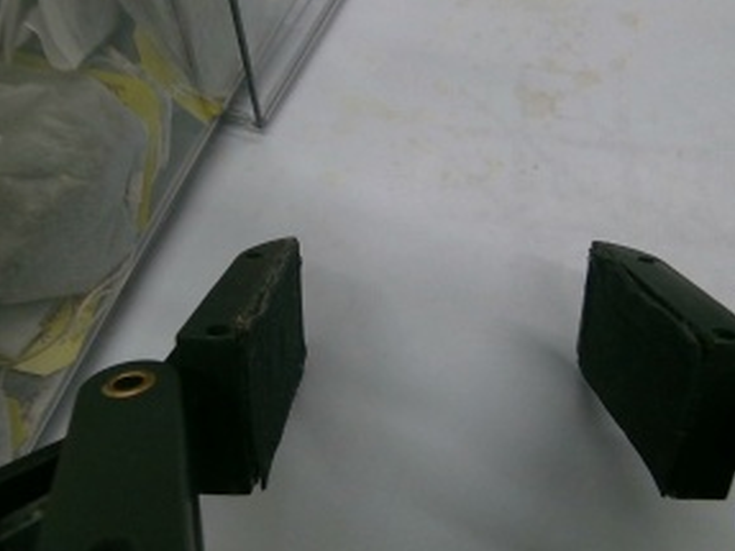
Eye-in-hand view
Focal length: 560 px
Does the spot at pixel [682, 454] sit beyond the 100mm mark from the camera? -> no
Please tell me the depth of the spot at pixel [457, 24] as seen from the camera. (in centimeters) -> 16.3cm
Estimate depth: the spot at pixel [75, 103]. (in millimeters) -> 94mm
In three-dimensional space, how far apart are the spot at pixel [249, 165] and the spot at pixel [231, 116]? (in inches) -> 0.6in
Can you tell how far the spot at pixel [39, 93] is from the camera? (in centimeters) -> 8.8cm
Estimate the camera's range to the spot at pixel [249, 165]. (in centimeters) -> 13.7cm
